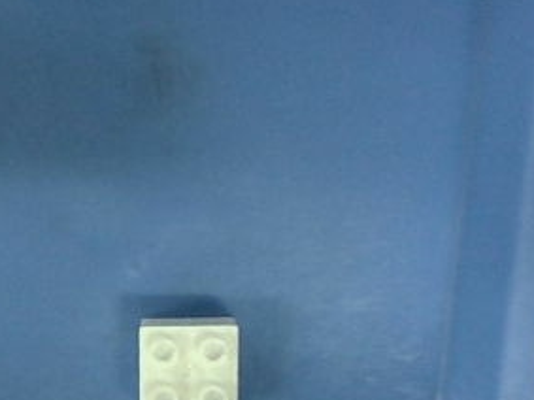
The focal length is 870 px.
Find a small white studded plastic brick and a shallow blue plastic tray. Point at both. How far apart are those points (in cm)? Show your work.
Small white studded plastic brick: pixel (187, 355), depth ≈ 28.2 cm
Shallow blue plastic tray: pixel (59, 78), depth ≈ 29.2 cm
Difference in the image plane ≈ 10.1 cm
Depth difference = 29.2 - 28.2 = 1.0 cm
Distance = sqrt(difference in the image plane^2 + depth difference^2) = sqrt(10.1^2 + 1.0^2) = 10.1 cm
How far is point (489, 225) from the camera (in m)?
0.287
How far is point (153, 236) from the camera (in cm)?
29.8
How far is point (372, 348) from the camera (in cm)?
30.3
